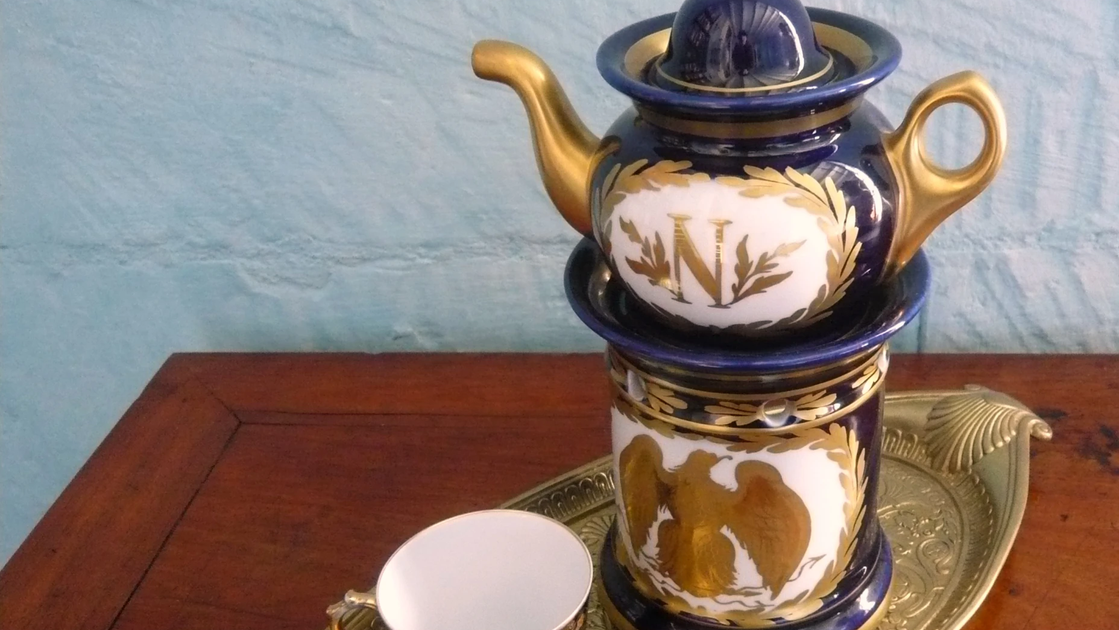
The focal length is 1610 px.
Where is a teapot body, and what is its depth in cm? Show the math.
Position in the image: (744, 216)
Edges: (592, 219), (897, 219)
Apparent size = 897 - 592 = 305 px
Physical size ≈ 9.7 cm
Depth = focal length * physical size / apparent size = 1610 * 9.7 / 305 = 51.2 cm
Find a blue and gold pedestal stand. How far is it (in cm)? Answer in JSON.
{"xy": [746, 481], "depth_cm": 56.3}
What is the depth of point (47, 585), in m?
0.651
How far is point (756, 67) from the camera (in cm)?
51.1
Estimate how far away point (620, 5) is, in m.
0.722
